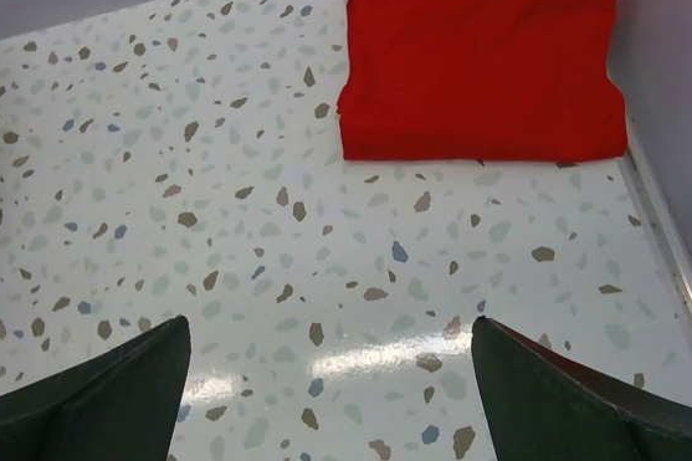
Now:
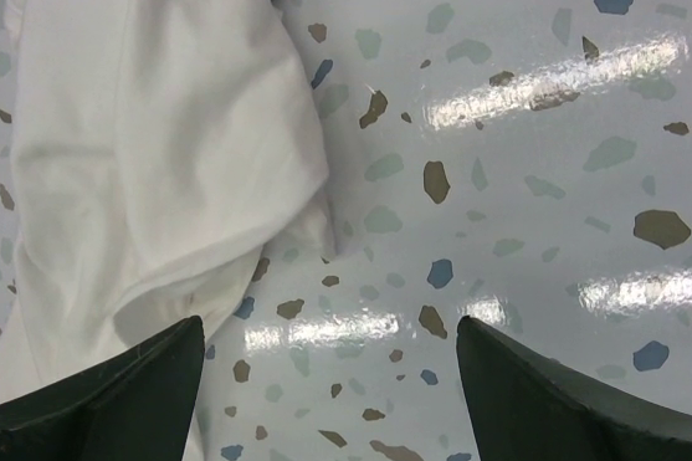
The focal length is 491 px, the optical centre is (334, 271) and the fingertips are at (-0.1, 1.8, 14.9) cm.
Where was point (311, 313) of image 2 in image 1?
[230, 415]
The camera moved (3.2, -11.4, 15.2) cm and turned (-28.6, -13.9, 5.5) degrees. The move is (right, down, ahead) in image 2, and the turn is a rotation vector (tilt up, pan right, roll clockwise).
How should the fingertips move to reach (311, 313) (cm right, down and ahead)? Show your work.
Same point in image 1: (230, 415)
Lens distortion: small
With the camera's turn undone = (230, 415) rotated by (28.6, 13.9, -5.5) degrees = (356, 166)
Disparity in y = 166 - 313 = -147 px
Pixels from centre = 166 - 271 = -105 px
Depth = (focal length · move down - pixels from centre · move ahead) / disparity = (491 · (-11.4) - (-105) · 15.2) / (-147) = (-5597.4 - (-1596)) / (-147) = -4001.4 / (-147) = 27.2 cm
Right of the camera = (x - centre x) · depth / focal length = (311 - 334) · 27.2 / 491 = -1.3 cm
Down from the camera = (y - centre y) · depth / focal length = (313 - 271) · 27.2 / 491 = 2.3 cm
From the fingertips = (right, down, depth) - fingertips = (-1.3, 2.3, 27.2) - (-0.1, 1.8, 14.9) = (-1.2, 0.5, 12.3) cm
Is that point where the fingertips would close? no
